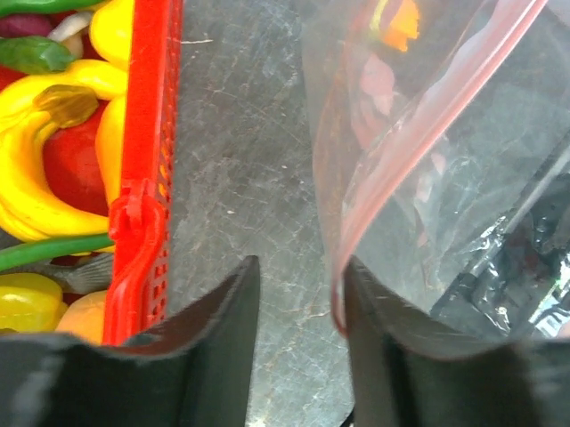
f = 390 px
dist the surface at 180,82 to the surface at 296,44 (inches)?
Answer:
5.2 inches
Estimate the distance from the camera to the surface at 207,310. Answer in inches.
Answer:
3.7 inches
Depth to the surface at 241,86, please. Answer in inches.
Answer:
16.1 inches
how far away is the surface at 545,68 from the camera in this shot
Answer in inches.
Answer:
18.0 inches
Estimate how far the surface at 262,64 lies from the surface at 207,310 in the physical scene. Answer in inches.
Answer:
14.6 inches
